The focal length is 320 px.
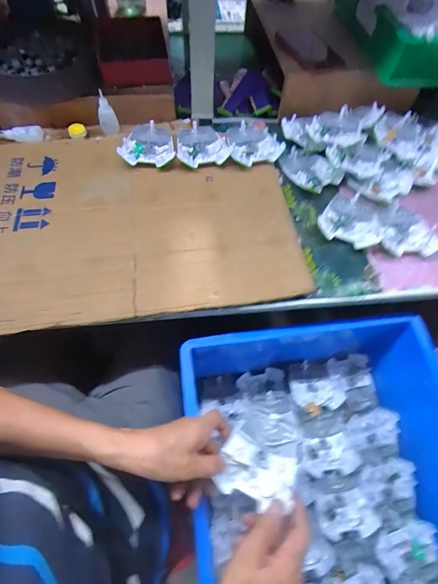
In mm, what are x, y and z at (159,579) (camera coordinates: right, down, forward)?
(-83, 401, 445)

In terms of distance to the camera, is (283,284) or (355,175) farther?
(355,175)

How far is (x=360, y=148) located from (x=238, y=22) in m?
0.694

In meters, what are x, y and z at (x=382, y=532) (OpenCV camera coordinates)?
(0.277, 0.408, 0.539)

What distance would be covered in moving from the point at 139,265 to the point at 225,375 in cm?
31.8

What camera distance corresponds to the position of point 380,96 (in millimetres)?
650

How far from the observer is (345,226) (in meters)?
0.538

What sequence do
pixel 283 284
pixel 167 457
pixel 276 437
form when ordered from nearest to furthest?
pixel 167 457, pixel 276 437, pixel 283 284

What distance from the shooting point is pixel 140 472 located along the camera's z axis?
13.46 inches

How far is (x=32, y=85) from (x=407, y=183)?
0.681m

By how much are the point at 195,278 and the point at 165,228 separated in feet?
0.337

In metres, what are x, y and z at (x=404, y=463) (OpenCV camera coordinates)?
(0.341, 0.316, 0.585)

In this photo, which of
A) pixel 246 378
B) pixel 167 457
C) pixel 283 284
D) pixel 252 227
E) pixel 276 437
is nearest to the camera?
pixel 167 457

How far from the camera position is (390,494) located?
570 mm

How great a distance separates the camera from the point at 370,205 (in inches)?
22.00

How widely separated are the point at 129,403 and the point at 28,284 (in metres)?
0.242

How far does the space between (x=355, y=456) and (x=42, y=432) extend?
527 mm

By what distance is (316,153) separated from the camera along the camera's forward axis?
0.615 meters

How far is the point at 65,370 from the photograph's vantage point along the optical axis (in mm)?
572

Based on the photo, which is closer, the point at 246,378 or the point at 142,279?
the point at 142,279

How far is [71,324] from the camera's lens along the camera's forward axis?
1.456 feet

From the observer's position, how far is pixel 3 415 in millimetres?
344

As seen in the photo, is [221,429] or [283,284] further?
[283,284]
